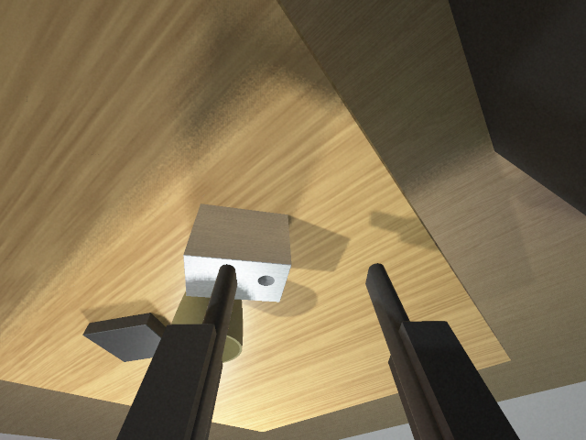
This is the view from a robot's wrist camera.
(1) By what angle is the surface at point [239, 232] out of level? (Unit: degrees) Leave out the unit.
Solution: 90
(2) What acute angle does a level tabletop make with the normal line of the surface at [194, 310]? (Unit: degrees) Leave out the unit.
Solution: 4
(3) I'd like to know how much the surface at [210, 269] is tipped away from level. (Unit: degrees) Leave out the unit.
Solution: 0
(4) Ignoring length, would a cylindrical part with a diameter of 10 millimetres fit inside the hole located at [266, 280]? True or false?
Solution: true
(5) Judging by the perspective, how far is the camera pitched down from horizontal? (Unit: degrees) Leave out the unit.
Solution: 49
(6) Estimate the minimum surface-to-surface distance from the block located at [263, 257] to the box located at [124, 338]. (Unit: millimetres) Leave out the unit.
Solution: 175
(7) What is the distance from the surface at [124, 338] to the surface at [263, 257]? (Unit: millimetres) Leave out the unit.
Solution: 321
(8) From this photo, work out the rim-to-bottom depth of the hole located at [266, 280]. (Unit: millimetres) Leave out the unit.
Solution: 7
